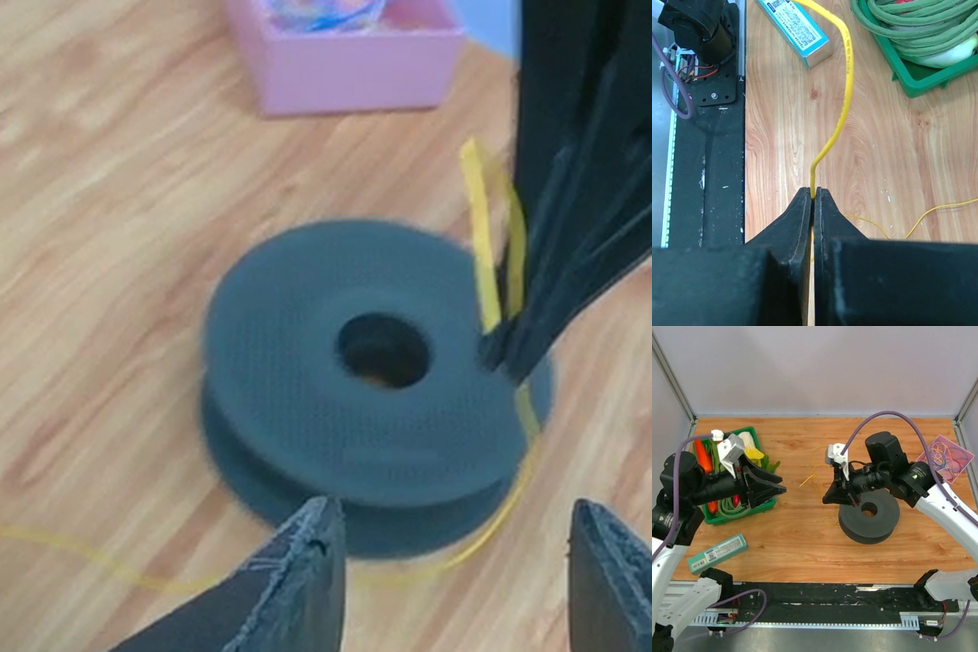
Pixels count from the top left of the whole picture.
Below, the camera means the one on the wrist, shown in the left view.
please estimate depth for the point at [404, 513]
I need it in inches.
It's roughly 21.1 inches from the lens.
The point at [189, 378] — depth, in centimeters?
Roughly 60.9 centimeters from the viewpoint.
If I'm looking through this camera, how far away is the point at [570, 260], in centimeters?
I'd say 26.3 centimeters.
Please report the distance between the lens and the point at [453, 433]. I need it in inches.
Roughly 20.8 inches.
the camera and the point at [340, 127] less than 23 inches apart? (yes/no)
no
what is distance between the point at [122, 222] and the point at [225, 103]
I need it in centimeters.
Looks like 14.6 centimeters.
